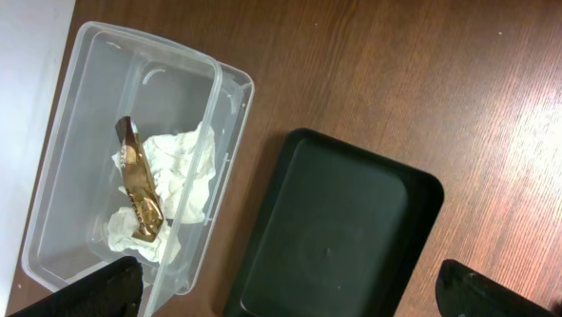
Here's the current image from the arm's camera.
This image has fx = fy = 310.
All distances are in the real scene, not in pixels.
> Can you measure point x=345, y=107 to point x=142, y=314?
About 340 millimetres
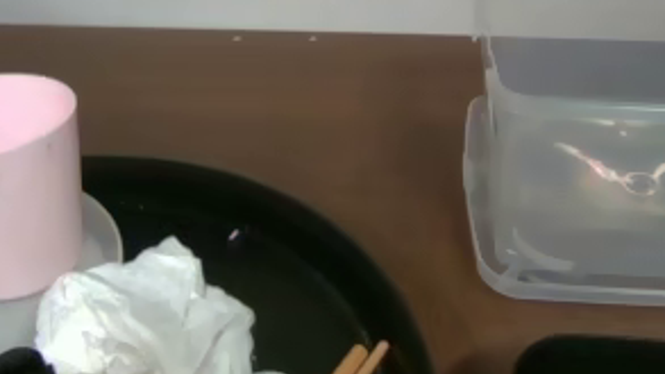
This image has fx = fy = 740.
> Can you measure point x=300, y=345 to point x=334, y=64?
About 293 millimetres
